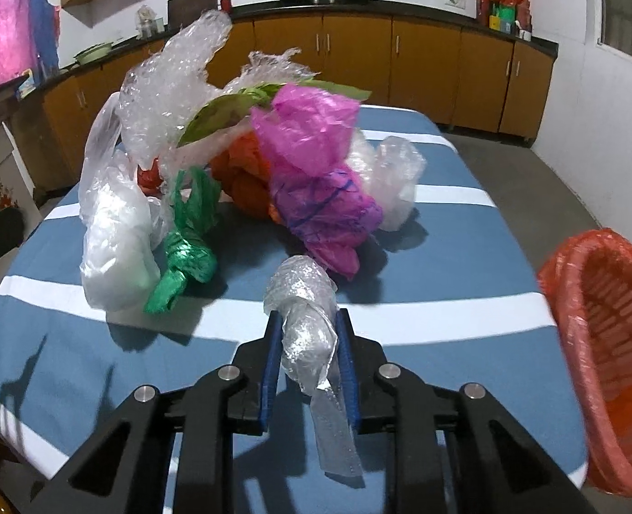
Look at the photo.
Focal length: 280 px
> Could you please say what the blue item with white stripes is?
a tablecloth
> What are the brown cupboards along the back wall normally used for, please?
storing household items
> Estimate the distance between the camera and the spot at (x=435, y=74). Measure in centimetres. Round it. Leave out the unit.
128
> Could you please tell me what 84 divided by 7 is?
84 divided by 7 is 12.
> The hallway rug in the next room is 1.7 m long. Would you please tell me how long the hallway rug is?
The hallway rug is 1.7 m long.
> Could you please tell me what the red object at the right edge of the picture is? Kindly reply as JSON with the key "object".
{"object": "basket"}
> the pink bag located at (x=315, y=166) or the green bag located at (x=185, y=258) nearer to camera
pink bag
